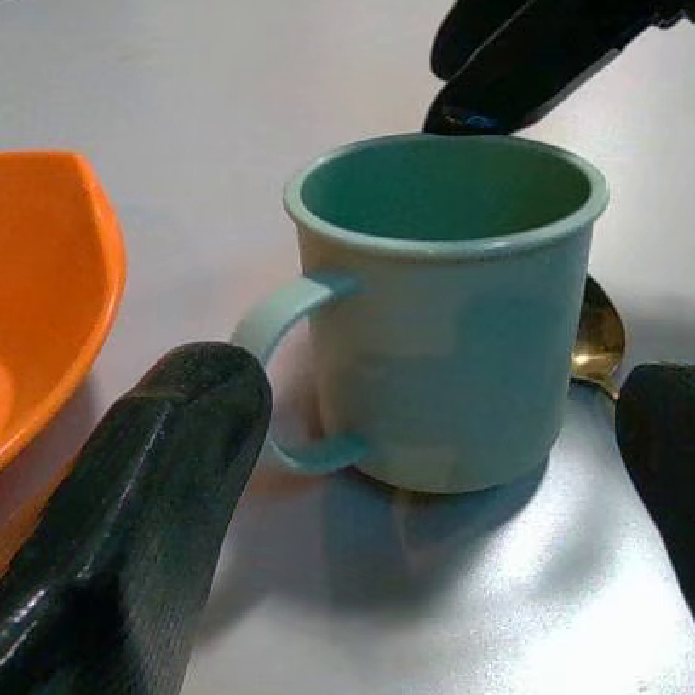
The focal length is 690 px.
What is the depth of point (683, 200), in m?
0.32
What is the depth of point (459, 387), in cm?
17.5
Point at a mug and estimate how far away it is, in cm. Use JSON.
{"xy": [443, 310], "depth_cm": 16.2}
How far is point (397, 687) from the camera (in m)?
0.16
